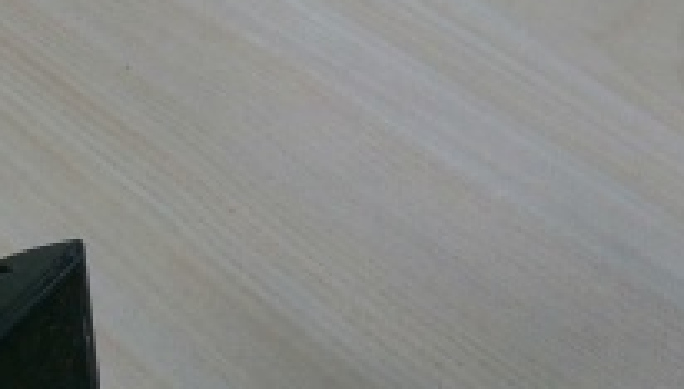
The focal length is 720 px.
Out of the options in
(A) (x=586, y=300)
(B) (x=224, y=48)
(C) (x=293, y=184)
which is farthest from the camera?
(B) (x=224, y=48)

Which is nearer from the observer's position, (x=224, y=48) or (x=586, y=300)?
(x=586, y=300)

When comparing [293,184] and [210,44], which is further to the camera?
[210,44]

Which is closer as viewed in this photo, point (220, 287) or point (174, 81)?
point (220, 287)

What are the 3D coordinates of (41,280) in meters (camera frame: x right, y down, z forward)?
(-0.035, 0.010, 0.083)

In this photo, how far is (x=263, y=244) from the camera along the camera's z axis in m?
0.171

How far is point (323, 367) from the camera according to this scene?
0.157 metres

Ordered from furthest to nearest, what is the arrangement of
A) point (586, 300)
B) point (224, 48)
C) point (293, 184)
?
point (224, 48) > point (293, 184) > point (586, 300)

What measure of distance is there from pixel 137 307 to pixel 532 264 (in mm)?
91

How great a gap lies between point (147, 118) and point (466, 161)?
0.274ft

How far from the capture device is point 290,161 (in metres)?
0.181

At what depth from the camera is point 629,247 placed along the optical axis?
6.33 inches

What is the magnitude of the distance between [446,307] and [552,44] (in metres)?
0.075

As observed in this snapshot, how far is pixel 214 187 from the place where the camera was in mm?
180

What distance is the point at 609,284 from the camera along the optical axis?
0.158 meters

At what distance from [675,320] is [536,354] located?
31mm

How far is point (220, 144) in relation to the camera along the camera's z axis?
18.5 cm

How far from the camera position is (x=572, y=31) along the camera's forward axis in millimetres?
188

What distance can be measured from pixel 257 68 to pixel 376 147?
0.041m

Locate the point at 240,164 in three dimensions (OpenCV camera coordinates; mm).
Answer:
(-25, -7, 182)

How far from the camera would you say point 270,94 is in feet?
0.623

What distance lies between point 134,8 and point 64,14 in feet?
0.068

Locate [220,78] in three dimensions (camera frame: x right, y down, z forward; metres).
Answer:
(-0.032, -0.031, 0.194)
